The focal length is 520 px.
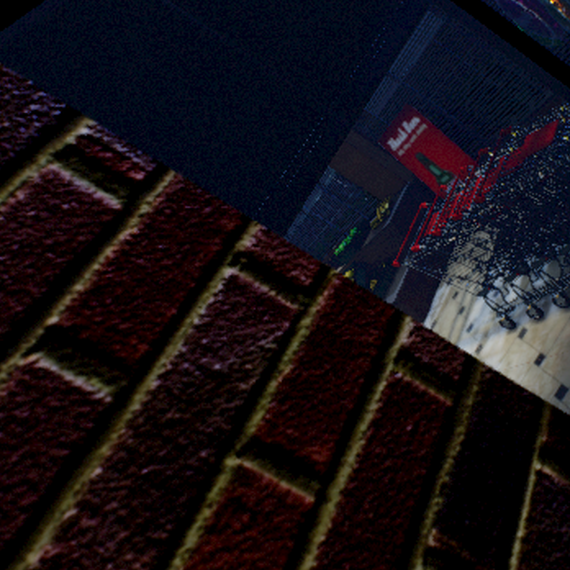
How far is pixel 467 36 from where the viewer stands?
5158 mm

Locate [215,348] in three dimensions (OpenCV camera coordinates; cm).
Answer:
(-7, 6, 59)

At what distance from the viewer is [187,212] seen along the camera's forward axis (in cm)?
62

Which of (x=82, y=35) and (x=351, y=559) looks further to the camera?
(x=82, y=35)

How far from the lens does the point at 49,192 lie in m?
0.59

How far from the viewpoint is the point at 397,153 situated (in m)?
6.24

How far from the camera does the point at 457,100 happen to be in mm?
6087

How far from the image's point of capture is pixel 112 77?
1296 mm

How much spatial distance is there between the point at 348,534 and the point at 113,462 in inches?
9.4

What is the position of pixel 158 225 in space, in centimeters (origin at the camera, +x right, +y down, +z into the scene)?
(-14, -7, 61)

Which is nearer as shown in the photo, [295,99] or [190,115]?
[190,115]

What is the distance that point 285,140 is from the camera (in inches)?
54.0

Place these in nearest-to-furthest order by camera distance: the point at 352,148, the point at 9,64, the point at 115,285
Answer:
the point at 115,285 < the point at 9,64 < the point at 352,148

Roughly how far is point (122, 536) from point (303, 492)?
17cm

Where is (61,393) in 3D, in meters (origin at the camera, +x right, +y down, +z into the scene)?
(-0.20, 0.10, 0.54)

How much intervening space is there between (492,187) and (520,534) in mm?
3095

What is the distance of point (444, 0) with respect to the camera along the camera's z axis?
135 centimetres

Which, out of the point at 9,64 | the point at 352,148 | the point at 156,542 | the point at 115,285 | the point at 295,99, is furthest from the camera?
the point at 352,148

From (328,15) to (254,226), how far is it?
47.3 inches

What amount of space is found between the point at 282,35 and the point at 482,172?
2719mm

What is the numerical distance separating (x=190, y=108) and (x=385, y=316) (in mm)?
913

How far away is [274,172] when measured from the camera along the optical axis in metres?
1.33

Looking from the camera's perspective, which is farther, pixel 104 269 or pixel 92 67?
pixel 92 67
